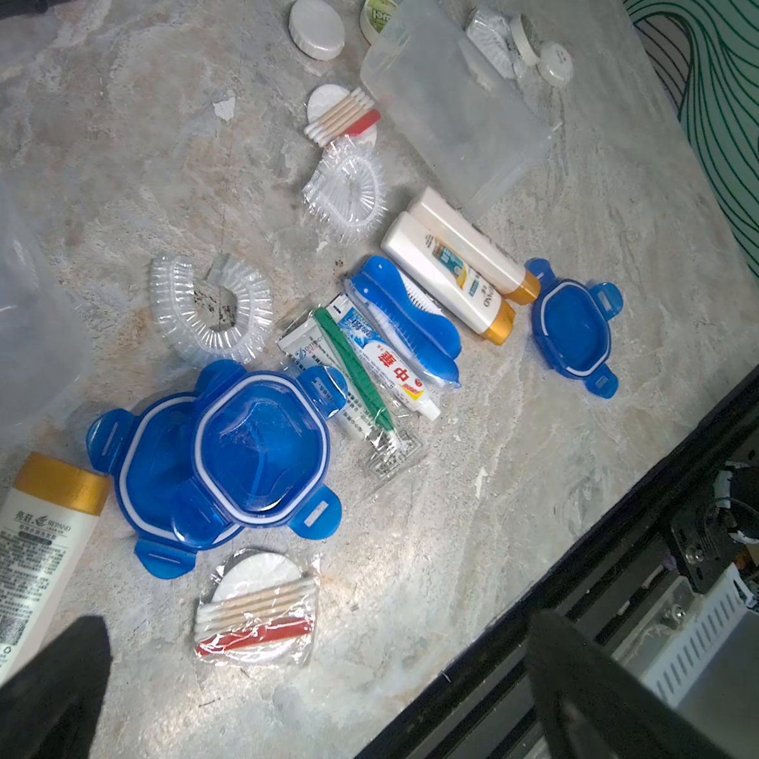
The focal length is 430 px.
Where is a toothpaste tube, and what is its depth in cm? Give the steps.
Position in the image: (386, 365)
Edges: (331, 303), (434, 419)
Size in pixels = sqrt((434 - 331)^2 + (419 - 303)^2) = 155 px
True size ≈ 10.7 cm
Depth = focal length * true size / size in pixels = 430 * 10.7 / 155 = 29.7 cm
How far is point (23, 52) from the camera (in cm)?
26.0
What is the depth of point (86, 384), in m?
0.241
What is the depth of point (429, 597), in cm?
29.4
